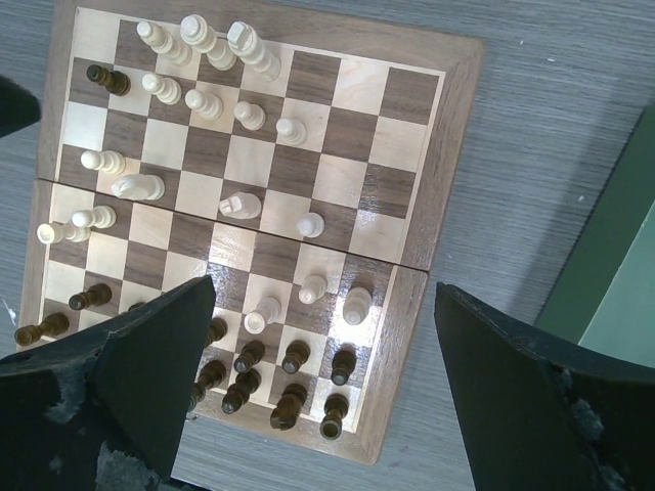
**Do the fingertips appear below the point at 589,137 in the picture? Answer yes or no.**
Yes.

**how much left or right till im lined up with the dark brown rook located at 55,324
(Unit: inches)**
About 7.7 inches left.

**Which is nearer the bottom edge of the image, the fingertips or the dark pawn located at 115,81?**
The fingertips are nearer the bottom of the image than the dark pawn located at 115,81.

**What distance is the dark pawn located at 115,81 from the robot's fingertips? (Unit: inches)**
Something like 8.4 inches.

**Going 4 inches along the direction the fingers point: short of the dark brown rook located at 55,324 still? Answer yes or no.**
no

